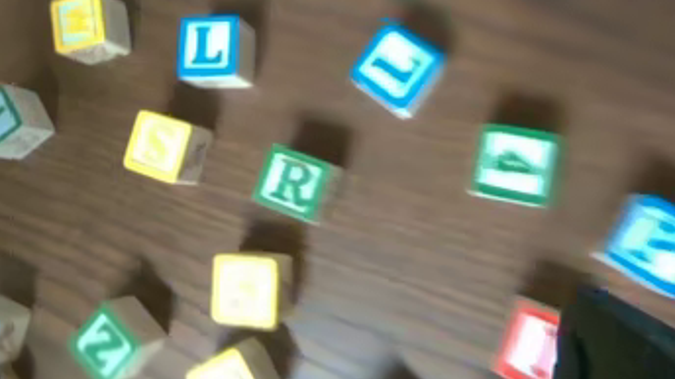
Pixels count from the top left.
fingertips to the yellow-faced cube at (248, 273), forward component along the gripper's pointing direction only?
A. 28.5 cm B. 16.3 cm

B

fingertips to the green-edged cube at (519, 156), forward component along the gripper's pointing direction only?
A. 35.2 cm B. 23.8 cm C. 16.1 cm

C

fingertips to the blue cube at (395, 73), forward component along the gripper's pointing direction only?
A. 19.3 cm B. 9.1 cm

A

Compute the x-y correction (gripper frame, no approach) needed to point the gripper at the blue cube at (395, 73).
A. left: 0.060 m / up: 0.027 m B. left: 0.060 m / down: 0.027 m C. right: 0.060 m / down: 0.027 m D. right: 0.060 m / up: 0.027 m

C

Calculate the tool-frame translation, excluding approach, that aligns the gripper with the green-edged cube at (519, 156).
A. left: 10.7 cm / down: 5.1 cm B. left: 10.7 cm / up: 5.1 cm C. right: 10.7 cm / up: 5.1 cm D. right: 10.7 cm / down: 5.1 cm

D

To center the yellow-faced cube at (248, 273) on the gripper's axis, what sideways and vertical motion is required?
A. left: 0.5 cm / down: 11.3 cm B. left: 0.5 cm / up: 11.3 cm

A

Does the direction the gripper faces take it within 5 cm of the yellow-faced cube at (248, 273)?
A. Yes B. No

B

